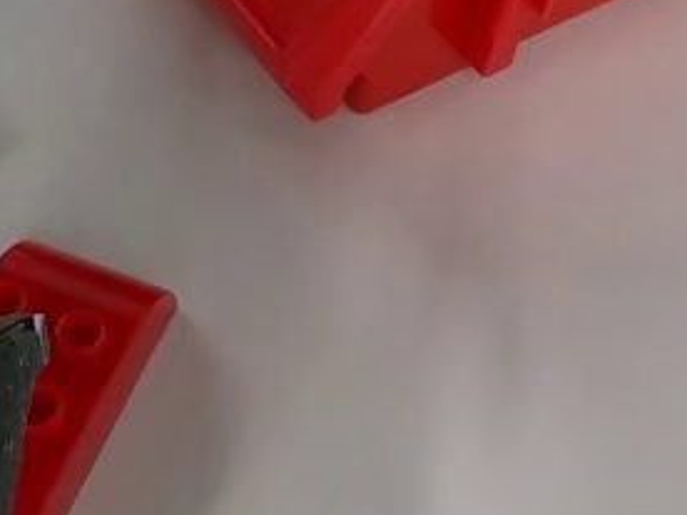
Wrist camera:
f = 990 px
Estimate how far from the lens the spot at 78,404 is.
The spot at 78,404 sits about 6.9 in away.

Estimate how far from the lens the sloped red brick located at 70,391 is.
The sloped red brick located at 70,391 sits about 7.0 in away.

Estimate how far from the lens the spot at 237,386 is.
The spot at 237,386 sits about 8.0 in away.

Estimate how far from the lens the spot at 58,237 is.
The spot at 58,237 sits about 8.7 in away.

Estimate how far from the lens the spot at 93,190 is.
The spot at 93,190 sits about 9.0 in away.

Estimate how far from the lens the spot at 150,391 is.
The spot at 150,391 sits about 7.9 in away.

